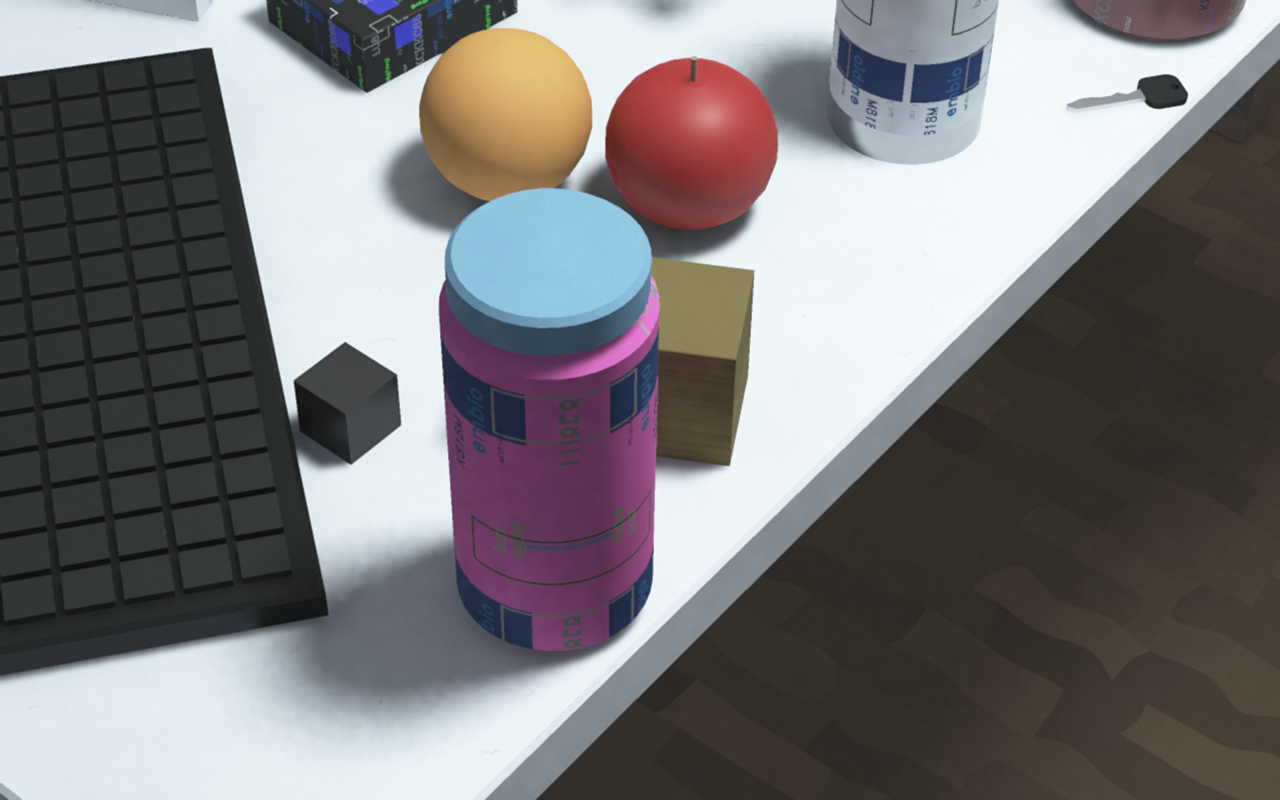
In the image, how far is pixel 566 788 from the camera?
5.714 feet

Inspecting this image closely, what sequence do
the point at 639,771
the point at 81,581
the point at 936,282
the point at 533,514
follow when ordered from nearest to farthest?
1. the point at 533,514
2. the point at 81,581
3. the point at 936,282
4. the point at 639,771

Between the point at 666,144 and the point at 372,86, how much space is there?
15.8 cm

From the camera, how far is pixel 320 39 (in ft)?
3.261

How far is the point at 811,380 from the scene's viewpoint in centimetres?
87.4

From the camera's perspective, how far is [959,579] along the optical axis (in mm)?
1885

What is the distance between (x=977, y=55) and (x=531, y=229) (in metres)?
0.292

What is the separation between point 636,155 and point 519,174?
0.045 meters

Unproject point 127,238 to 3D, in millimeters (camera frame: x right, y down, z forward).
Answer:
(-192, -60, 903)

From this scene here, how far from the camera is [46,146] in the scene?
0.936 meters

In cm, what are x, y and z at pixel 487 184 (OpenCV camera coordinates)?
(-5.8, -8.1, 91.0)

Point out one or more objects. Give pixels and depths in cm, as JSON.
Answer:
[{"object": "jar", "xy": [551, 416], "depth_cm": 70.0}, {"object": "keyboard", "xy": [137, 374], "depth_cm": 84.8}]

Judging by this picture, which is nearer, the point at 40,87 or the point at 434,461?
the point at 434,461

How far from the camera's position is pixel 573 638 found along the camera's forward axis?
0.774 metres

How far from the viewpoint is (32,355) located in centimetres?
85.9

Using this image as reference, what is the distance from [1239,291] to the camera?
2123mm

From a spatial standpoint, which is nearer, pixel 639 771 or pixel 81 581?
pixel 81 581

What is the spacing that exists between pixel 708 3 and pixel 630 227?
35.1 centimetres
